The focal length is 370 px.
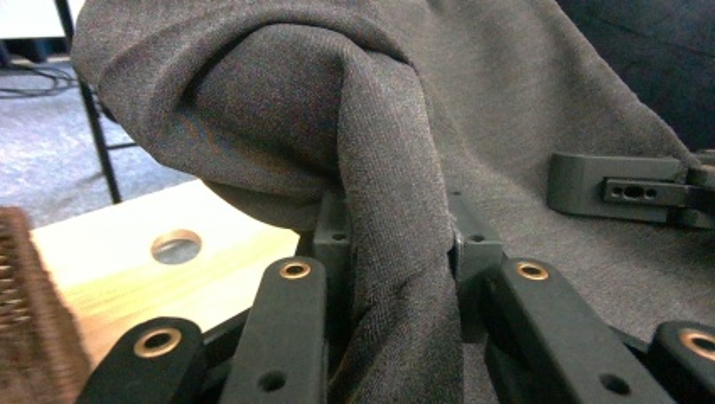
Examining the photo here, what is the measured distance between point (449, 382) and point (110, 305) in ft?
1.111

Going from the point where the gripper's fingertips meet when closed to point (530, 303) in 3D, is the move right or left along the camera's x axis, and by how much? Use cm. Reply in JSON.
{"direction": "right", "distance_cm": 2.1}

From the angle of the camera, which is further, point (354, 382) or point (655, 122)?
point (655, 122)

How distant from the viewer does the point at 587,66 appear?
0.147m

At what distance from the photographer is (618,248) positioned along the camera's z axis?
0.404ft

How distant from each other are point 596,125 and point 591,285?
0.216 feet

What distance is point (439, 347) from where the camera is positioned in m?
0.071

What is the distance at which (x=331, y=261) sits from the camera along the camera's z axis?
0.081m

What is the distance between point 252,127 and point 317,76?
2.2cm

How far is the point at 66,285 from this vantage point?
31.9cm

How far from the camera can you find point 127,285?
13.01 inches

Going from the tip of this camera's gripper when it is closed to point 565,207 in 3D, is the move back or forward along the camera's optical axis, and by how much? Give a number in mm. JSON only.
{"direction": "forward", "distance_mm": 23}

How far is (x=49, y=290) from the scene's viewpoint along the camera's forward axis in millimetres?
200

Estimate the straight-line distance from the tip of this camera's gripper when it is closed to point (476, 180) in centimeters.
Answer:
5.1

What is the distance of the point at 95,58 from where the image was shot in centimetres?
10.5

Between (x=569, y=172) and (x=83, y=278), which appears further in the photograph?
(x=83, y=278)

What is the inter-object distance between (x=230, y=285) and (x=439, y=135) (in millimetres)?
280

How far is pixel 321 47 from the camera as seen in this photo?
84 millimetres

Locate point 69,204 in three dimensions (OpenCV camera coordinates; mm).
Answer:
(-887, 7, 1118)

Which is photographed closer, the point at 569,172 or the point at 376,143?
the point at 376,143

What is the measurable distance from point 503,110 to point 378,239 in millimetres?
112

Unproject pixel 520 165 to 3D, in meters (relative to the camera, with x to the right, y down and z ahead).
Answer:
(0.067, -0.015, 0.151)

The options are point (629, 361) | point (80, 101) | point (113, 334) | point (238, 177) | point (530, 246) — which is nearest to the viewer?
point (629, 361)

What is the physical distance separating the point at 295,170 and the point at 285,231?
0.327 meters

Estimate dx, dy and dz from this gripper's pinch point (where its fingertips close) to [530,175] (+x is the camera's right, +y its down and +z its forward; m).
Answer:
(0.061, -0.018, 0.036)

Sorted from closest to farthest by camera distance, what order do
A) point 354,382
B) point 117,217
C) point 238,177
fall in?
point 354,382 < point 238,177 < point 117,217

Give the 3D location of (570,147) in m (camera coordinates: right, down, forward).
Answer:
(0.084, -0.022, 0.144)
